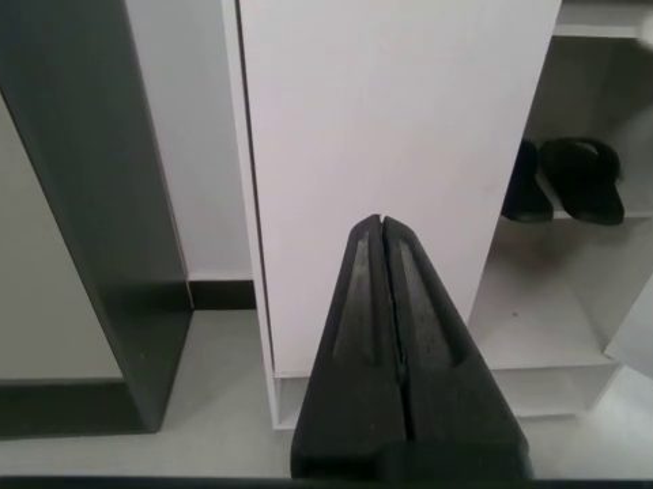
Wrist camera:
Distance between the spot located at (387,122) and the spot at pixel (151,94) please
Close to 43.9 centimeters.
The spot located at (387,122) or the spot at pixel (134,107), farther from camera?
The spot at pixel (134,107) sits farther back.
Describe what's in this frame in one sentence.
A black two-finger gripper points at a white cabinet with dark slippers on an open shelf to the right, and a dark-framed piece of furniture stands on the left.
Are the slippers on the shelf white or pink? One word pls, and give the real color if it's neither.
Black
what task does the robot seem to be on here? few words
Possibly opening or closing a cabinet
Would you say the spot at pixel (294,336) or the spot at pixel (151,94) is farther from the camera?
The farther one is the spot at pixel (151,94).
